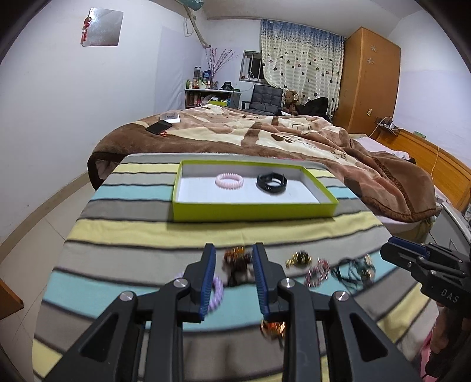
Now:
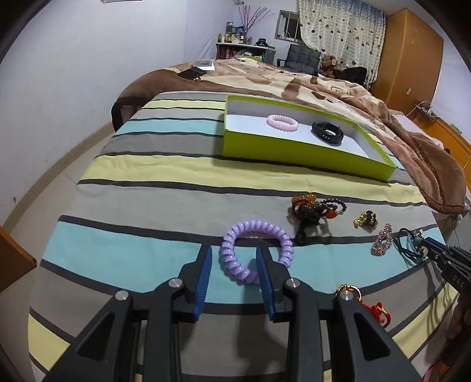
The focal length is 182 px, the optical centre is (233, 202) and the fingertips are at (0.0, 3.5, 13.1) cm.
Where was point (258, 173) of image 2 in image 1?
[202, 233]
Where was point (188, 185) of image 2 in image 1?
[148, 247]
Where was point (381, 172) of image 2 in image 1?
[323, 211]
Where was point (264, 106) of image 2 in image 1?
[214, 166]
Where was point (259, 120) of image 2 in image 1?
[209, 181]
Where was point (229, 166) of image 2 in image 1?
[179, 229]
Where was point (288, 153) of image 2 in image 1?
[227, 214]
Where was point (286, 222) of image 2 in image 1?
[221, 270]
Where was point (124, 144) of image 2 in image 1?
[99, 210]
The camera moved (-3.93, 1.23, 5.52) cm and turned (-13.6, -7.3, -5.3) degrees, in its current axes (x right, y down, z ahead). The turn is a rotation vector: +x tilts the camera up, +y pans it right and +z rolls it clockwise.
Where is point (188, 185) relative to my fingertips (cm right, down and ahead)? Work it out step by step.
Same point in image 1: (148, 247)
Lens distortion: too large to triangulate
Estimated depth ≈ 16.8 cm
Right of the camera = (x - centre x) * depth / focal length = (188 - 233) * 16.8 / 182 = -4.2 cm
Down from the camera = (y - centre y) * depth / focal length = (185 - 202) * 16.8 / 182 = -1.6 cm
From the fingertips = (right, down, depth) - fingertips = (-4.2, -1.6, 16.8) - (0.0, 3.5, 13.1) = (-4.2, -5.1, 3.7) cm
Is that point where the fingertips would close? no
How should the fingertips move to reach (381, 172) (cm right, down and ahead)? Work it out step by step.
Same point in image 1: (323, 211)
Lens distortion: too large to triangulate
Estimated depth ≈ 20.8 cm
Right of the camera ≈ 23.0 cm
Down from the camera ≈ -4.6 cm
From the fingertips = (right, down, depth) - fingertips = (23.0, -4.6, 20.8) - (0.0, 3.5, 13.1) = (23.0, -8.1, 7.7) cm
Is that point where the fingertips would close? no
